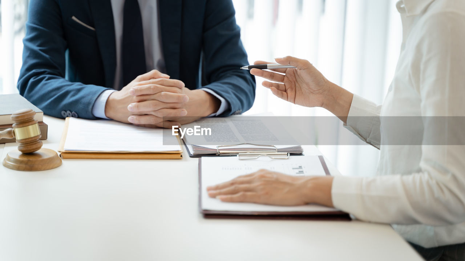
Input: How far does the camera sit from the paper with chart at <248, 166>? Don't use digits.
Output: eight hundred eighty-five millimetres
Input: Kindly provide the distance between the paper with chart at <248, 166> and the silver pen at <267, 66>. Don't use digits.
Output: two hundred sixty-nine millimetres
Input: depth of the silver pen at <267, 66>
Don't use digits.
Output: one thousand seventy-one millimetres
